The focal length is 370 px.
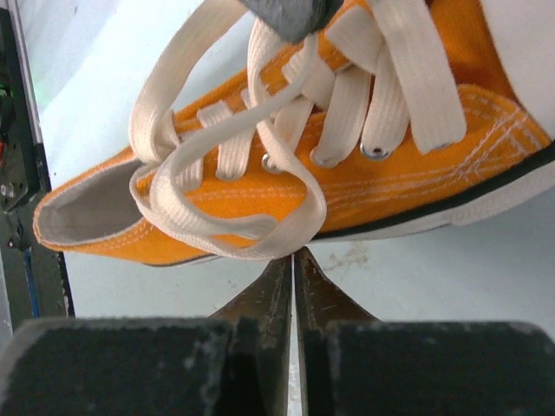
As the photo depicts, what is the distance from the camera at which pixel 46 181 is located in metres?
0.346

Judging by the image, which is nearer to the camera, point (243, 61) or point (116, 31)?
point (243, 61)

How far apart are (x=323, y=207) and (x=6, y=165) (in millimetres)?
383

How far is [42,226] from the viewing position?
0.587 feet

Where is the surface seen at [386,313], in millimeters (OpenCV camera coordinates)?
(46, 44, 154)

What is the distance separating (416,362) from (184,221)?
0.075m

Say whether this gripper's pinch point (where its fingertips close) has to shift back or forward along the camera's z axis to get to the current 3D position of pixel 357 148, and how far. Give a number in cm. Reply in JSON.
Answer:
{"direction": "back", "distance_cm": 3.7}

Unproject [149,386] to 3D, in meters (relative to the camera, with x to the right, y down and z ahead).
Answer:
(-0.010, 0.015, 0.031)

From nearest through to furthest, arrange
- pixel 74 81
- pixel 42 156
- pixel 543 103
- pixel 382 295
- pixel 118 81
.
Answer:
pixel 543 103 < pixel 382 295 < pixel 118 81 < pixel 74 81 < pixel 42 156

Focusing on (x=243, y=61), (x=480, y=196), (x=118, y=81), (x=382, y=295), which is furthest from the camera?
(x=118, y=81)

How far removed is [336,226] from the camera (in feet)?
0.413

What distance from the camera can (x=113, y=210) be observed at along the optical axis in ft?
0.559

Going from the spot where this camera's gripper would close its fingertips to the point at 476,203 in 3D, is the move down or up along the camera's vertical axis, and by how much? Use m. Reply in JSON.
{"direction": "up", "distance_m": 0.020}

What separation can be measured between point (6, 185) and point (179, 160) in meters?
0.367

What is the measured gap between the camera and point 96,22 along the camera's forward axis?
29.0 centimetres

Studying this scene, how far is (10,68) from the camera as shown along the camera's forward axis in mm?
368

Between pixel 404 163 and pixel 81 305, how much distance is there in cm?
29.9

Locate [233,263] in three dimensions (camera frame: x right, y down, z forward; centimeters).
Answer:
(-2.4, 3.0, 20.6)

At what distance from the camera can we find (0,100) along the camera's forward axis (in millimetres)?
355

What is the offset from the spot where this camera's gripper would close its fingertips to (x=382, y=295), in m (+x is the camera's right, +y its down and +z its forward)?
(0.039, 0.019, 0.006)

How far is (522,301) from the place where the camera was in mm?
124

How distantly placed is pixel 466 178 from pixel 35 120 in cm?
38.5

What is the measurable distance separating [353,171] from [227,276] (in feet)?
0.390

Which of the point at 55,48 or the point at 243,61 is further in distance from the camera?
the point at 55,48

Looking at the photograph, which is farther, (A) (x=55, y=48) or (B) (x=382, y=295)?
(A) (x=55, y=48)

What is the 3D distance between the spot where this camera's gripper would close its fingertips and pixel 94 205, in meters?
0.093

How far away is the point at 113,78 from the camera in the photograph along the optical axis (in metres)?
0.278
